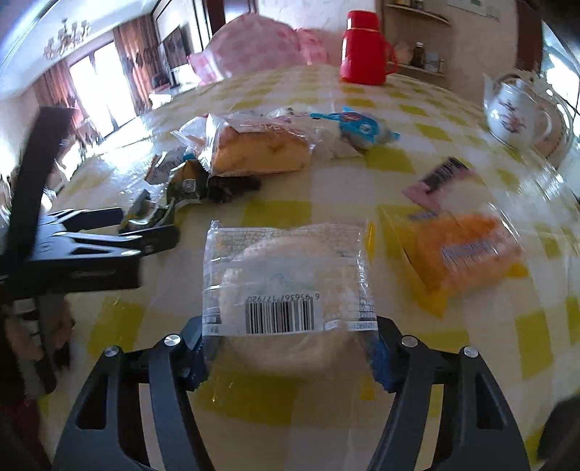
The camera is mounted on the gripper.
Comparing the point at (x=373, y=183) and the point at (x=474, y=269), the more distant object is the point at (x=373, y=183).
The picture puts the point at (x=169, y=191) at a depth of 175 mm.
Straight-line distance, the point at (x=373, y=183) to the point at (x=218, y=88): 635 mm.
Along the camera's viewing axis, the point at (x=125, y=109) is 3135 mm out.
Of the point at (x=218, y=88) and the point at (x=308, y=124), the one farther from the camera is the point at (x=218, y=88).
A string stretched from the point at (x=125, y=109) to the point at (x=308, y=124) would measure 5335 mm.
